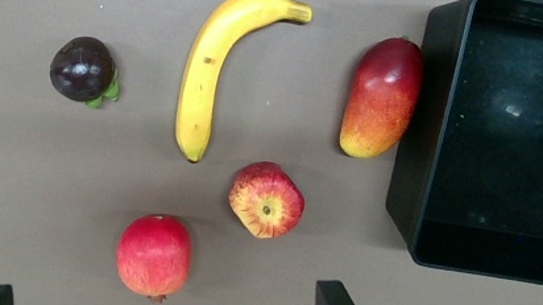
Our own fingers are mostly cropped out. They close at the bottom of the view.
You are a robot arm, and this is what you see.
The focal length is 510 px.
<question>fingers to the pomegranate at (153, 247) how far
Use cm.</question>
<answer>Roughly 33.0 cm.</answer>
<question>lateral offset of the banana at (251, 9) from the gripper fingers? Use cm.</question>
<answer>5.7 cm right.</answer>
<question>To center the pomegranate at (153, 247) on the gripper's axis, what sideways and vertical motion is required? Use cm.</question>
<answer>3.5 cm left; 10.4 cm down.</answer>
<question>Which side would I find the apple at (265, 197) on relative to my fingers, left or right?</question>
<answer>Right.</answer>
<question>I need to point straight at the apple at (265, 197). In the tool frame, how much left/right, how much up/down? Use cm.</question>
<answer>7.1 cm right; 5.6 cm down.</answer>
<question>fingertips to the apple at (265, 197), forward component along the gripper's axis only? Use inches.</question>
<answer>Roughly 12.3 in.</answer>
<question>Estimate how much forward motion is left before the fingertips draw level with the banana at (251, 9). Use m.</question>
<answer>Roughly 0.322 m.</answer>
